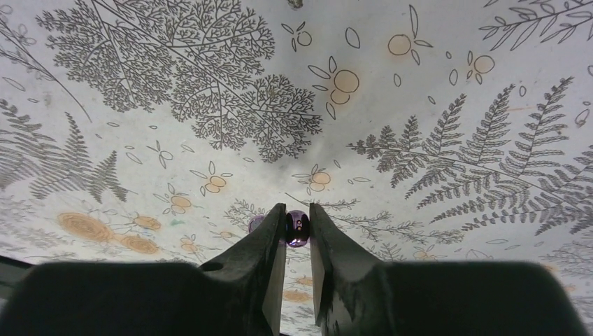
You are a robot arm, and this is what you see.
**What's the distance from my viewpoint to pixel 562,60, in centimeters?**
11.1 centimeters.

